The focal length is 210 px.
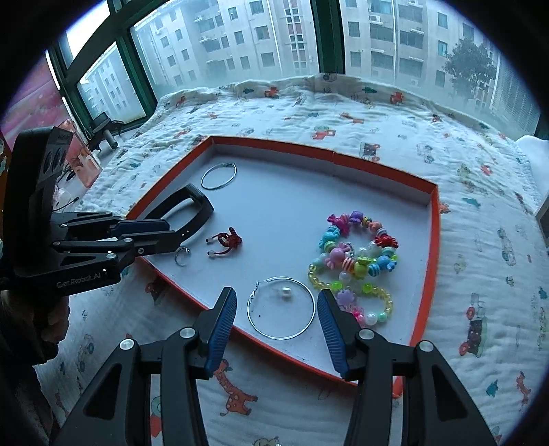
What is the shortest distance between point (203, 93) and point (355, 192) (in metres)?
0.492

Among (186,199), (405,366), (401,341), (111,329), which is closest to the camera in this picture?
(405,366)

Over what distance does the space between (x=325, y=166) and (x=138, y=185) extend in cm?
30.0

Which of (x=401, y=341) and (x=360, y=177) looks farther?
(x=360, y=177)

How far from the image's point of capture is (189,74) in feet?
1.455

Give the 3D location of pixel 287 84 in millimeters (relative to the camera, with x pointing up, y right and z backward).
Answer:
(341, 26, -380)

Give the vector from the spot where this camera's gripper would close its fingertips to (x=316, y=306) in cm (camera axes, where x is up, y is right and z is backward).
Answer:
(-1.4, 2.9, -1.8)

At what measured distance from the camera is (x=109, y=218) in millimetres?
154

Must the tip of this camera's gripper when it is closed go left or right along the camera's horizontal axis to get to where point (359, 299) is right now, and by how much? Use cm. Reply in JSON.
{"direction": "right", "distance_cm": 6.1}

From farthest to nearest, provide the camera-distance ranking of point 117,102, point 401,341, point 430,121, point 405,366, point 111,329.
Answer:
point 117,102 → point 430,121 → point 111,329 → point 401,341 → point 405,366

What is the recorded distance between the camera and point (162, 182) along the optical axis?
23.7 centimetres

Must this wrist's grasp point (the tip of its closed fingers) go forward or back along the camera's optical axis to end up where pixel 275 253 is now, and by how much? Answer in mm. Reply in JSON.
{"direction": "forward", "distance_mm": 50}

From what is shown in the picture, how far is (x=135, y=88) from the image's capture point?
1.510ft

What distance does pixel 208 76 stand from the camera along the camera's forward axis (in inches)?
17.46

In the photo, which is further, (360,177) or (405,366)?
(360,177)

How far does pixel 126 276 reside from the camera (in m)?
0.191

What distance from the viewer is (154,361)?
0.061m

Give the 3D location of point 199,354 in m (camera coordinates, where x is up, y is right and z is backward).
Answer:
(-0.046, -0.029, -0.069)

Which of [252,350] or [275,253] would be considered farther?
[275,253]

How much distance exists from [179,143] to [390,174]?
36.6 cm

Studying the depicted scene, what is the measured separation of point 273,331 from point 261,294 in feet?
0.102

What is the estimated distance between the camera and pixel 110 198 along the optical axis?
0.299 m

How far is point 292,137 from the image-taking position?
0.287 metres

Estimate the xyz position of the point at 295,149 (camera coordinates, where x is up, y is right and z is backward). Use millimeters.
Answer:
(102, 23, -229)

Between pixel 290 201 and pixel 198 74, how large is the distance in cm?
54.4

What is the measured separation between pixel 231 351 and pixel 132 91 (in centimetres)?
89.6

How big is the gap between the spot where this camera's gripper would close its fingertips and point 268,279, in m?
0.037
